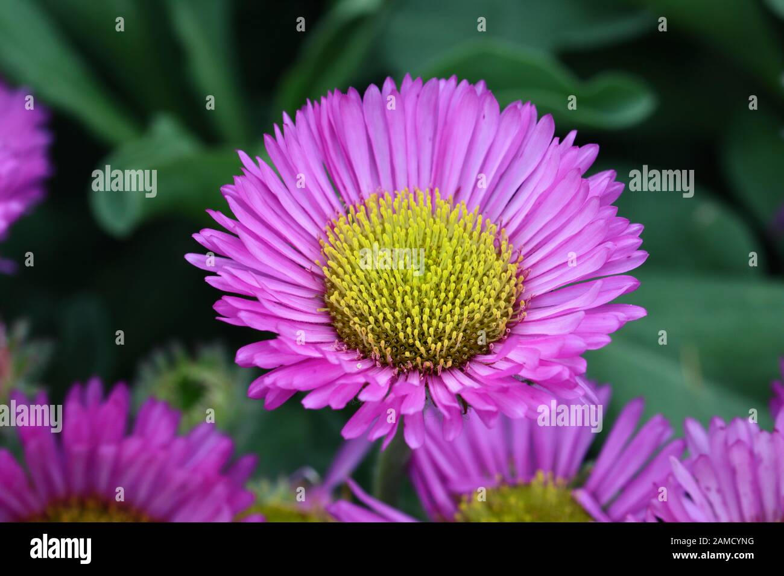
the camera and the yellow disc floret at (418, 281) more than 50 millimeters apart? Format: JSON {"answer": true}
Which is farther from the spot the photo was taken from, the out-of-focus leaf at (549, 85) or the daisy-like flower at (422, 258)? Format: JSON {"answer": "out-of-focus leaf"}
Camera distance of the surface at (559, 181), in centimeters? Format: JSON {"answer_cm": 10.0}
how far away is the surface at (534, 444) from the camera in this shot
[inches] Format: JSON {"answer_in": 4.9}
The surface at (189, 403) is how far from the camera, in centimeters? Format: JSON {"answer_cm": 14.0}
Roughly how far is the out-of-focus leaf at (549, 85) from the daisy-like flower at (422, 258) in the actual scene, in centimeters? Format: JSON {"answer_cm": 3.7}
